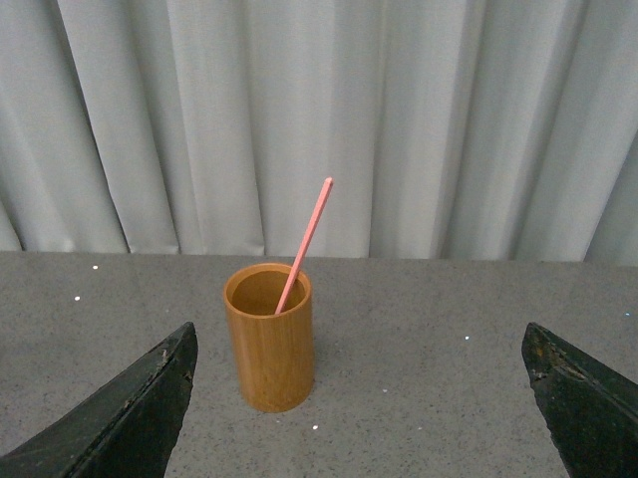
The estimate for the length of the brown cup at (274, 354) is 0.15 metres.
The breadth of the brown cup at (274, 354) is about 0.08 metres.
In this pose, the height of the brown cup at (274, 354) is 0.13 metres.
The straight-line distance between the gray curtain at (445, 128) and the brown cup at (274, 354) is 0.38 metres.
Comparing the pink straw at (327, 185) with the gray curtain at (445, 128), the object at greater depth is the gray curtain.
